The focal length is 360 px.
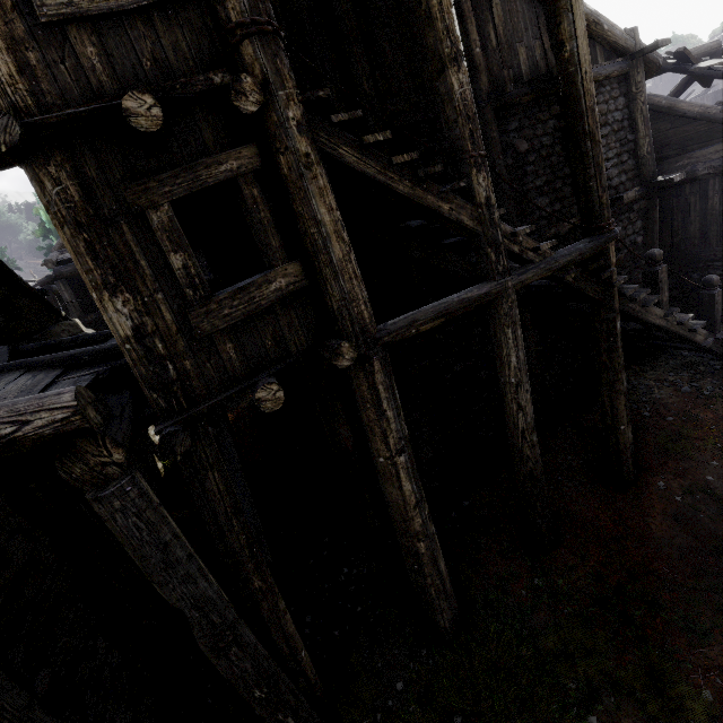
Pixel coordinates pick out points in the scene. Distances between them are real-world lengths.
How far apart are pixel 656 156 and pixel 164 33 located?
1451 centimetres

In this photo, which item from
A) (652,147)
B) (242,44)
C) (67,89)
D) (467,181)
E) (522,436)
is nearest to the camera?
(67,89)

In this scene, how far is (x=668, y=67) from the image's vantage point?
35.7ft

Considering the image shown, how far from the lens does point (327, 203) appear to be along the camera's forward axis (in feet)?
13.0

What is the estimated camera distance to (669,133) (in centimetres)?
1114

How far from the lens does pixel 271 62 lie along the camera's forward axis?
3.53 m

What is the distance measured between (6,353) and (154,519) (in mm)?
4295

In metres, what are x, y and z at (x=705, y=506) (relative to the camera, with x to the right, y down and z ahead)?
(6.35, 2.68, 6.67)

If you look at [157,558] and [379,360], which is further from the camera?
[379,360]

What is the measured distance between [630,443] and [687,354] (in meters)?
5.69

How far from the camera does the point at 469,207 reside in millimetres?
4820

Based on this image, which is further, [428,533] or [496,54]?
[496,54]

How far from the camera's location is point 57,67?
309cm

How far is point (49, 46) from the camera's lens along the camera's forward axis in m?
3.05

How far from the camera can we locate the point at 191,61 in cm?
350

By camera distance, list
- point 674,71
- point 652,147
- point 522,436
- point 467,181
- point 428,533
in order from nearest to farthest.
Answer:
point 467,181, point 428,533, point 522,436, point 652,147, point 674,71

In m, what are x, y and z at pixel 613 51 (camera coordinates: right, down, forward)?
(5.81, -7.13, 8.31)

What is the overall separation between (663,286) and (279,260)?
23.8 ft

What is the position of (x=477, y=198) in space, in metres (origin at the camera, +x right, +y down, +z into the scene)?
(1.54, -2.17, 4.81)

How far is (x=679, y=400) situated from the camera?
9.20 meters

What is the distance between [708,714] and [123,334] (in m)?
7.86

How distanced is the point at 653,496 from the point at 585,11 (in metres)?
10.1

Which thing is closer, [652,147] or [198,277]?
[198,277]
